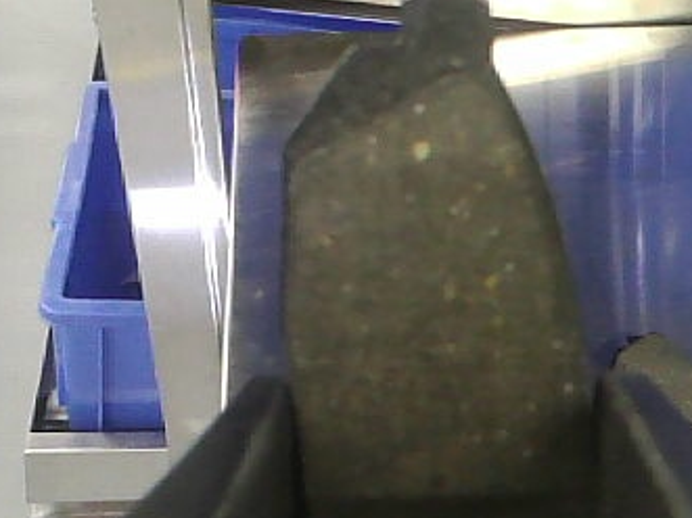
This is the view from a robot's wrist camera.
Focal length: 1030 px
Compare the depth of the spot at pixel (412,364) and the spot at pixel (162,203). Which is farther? The spot at pixel (162,203).
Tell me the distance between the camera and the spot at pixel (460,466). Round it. Approx. 0.11 m.
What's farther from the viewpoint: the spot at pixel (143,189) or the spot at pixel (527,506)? The spot at pixel (143,189).
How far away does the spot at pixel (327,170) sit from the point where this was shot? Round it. Approx. 0.11 m.
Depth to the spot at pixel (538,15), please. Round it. Approx. 0.64 m.
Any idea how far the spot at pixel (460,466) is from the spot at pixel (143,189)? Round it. Approx. 0.58 m.
